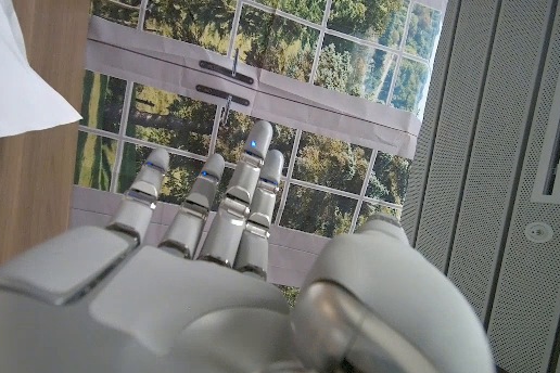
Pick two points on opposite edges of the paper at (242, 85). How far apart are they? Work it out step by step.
Real span ≈ 77.9 cm
Endpoints: (88, 41), (416, 136)
Apparent span = √((416 − 88)² + (136 − 41)²) = 341 px
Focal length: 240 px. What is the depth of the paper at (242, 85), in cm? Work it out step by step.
Depth = focal length × real span / apparent span = 240 × 77.9 / 341 = 54.8 cm
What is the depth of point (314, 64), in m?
0.566
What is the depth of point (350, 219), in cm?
63.1
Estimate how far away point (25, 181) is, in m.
0.373
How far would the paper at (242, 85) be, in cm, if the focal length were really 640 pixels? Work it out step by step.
Depth = focal length × real span / apparent span = 640 × 77.9 / 341 = 146.2 cm
